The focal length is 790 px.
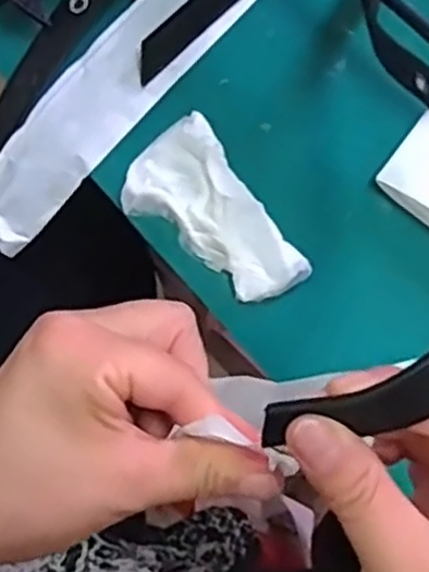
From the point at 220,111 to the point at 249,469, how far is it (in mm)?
196

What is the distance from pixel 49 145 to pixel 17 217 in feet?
0.13

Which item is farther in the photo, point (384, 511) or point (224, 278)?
point (224, 278)

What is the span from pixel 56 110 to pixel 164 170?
64 millimetres

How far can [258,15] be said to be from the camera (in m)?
0.41

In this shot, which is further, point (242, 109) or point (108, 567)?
point (108, 567)

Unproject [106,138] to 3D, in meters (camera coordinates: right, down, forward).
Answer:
(-0.055, -0.075, 0.397)

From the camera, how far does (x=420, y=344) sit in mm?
377

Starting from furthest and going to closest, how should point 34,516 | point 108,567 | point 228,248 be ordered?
point 108,567, point 228,248, point 34,516

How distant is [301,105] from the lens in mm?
406

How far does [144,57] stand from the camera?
39.1 cm

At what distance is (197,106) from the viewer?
0.40 m

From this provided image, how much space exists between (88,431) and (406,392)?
0.10m

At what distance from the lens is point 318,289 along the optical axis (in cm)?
38.9

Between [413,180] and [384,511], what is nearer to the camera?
[384,511]

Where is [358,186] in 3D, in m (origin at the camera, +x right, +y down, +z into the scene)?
(0.073, -0.050, 0.397)

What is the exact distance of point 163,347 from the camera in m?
0.28

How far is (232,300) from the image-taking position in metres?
0.39

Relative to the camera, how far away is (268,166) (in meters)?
0.40

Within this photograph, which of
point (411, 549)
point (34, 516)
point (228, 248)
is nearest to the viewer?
point (411, 549)

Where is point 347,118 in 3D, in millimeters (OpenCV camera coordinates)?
(69, -87, 405)

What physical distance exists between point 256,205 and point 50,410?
0.17 metres

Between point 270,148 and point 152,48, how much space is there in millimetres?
78
